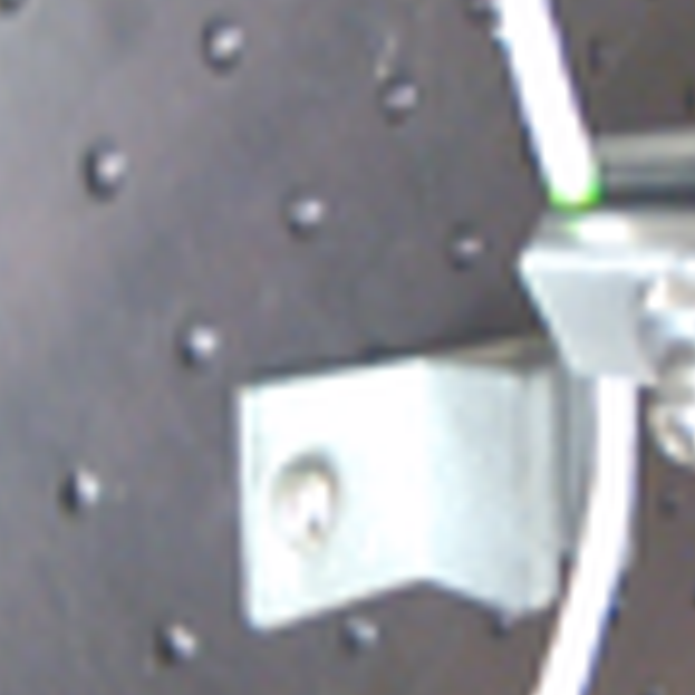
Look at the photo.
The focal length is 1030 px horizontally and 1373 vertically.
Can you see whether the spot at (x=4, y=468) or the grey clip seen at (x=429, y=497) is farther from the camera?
the grey clip seen at (x=429, y=497)
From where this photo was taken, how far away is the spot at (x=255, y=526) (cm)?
about 16.0 cm
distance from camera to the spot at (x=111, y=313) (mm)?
about 146 mm
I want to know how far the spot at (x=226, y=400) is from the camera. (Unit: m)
about 0.157 m
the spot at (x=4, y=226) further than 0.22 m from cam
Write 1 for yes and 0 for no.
0
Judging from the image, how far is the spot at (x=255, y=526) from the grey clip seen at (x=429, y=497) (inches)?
about 1.3 in
